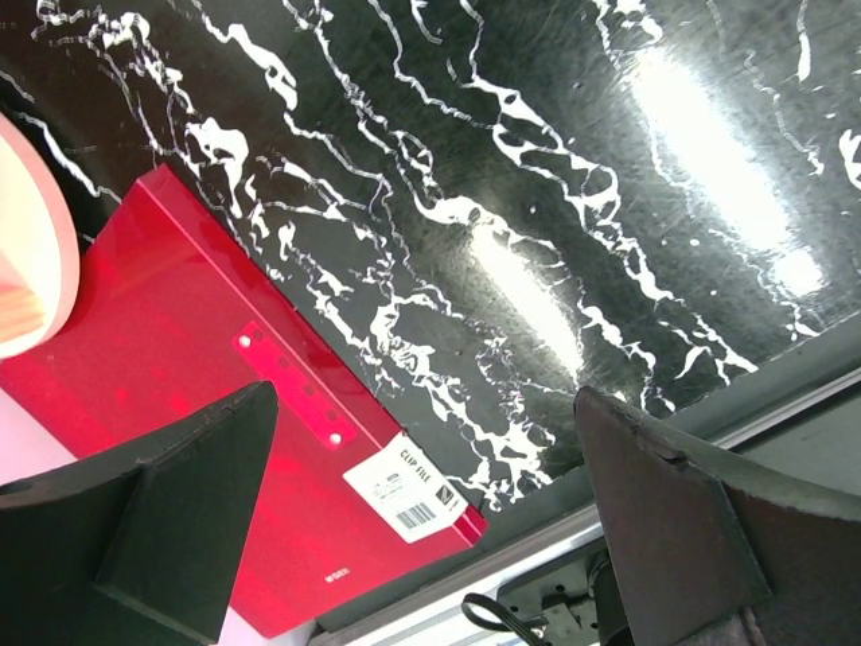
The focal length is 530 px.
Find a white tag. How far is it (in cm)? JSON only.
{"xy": [410, 494], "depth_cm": 35.1}
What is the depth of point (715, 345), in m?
0.290
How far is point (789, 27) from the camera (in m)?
0.233
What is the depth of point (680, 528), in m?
0.090
